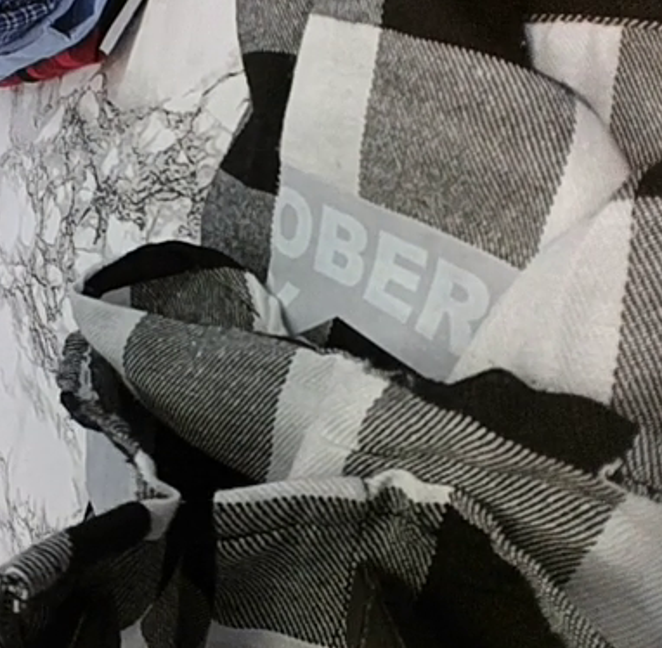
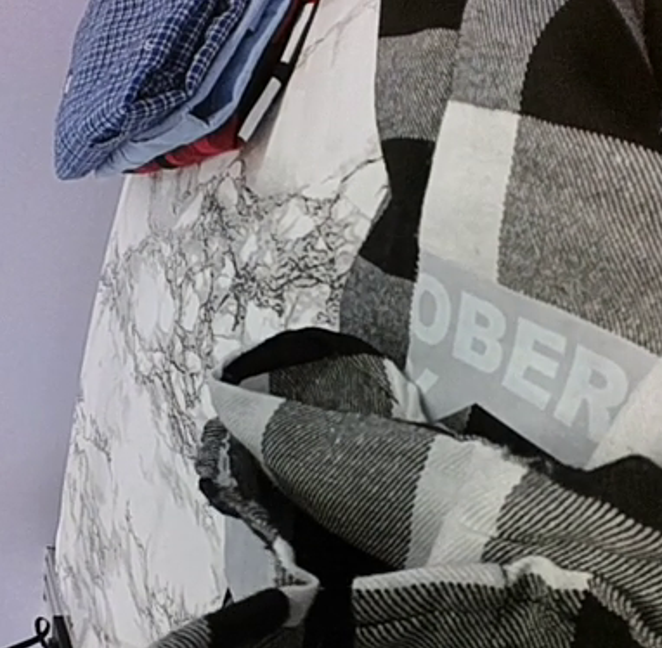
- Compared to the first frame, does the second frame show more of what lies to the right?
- No.
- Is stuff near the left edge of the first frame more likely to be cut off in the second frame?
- No.
